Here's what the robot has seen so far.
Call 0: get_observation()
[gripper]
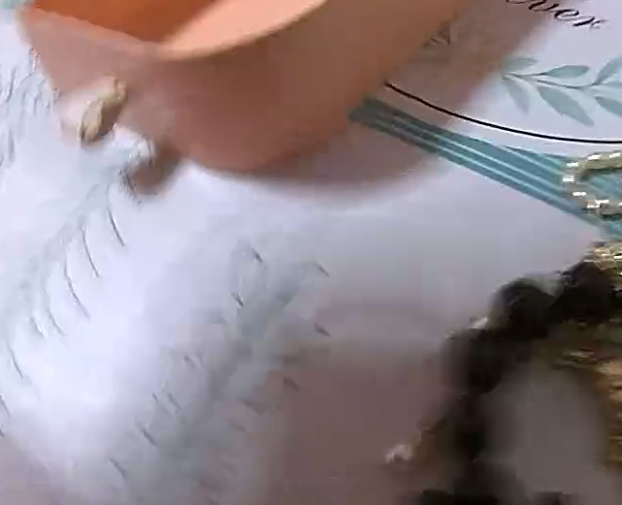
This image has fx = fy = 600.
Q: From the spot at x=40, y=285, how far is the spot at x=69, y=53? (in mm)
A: 80 millimeters.
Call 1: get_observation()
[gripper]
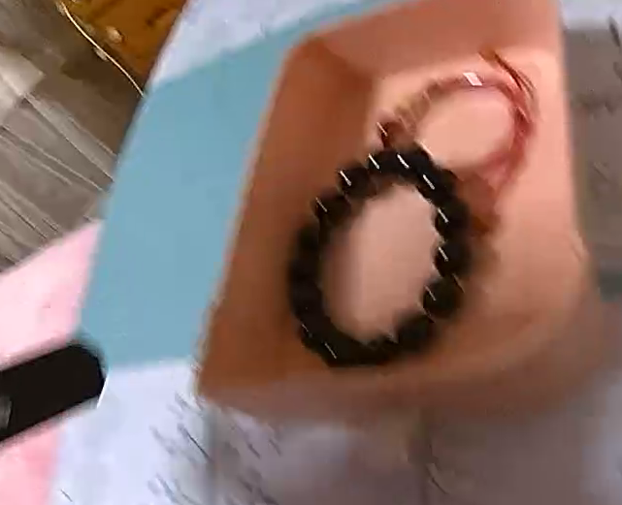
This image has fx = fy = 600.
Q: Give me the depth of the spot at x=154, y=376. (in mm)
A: 292 millimeters.
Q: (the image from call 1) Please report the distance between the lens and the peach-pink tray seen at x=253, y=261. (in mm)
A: 233 millimeters.
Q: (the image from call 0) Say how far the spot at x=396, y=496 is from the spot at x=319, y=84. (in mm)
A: 114 millimeters.
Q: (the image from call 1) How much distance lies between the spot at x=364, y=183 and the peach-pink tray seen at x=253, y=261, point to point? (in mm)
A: 58 millimeters.
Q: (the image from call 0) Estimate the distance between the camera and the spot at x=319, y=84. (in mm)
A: 170 millimeters.
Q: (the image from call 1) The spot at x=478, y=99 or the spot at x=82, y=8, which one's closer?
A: The spot at x=478, y=99.
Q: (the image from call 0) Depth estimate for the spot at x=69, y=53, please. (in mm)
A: 194 millimeters.
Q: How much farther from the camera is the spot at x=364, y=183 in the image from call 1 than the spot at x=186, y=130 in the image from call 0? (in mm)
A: 72 millimeters.
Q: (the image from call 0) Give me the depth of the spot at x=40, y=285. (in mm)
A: 185 millimeters.
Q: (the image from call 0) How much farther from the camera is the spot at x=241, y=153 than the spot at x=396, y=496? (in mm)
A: 55 millimeters.
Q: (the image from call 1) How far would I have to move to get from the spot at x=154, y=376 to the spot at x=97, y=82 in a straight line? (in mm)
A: 1135 millimeters.
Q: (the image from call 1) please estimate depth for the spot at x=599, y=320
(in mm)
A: 169 millimeters.
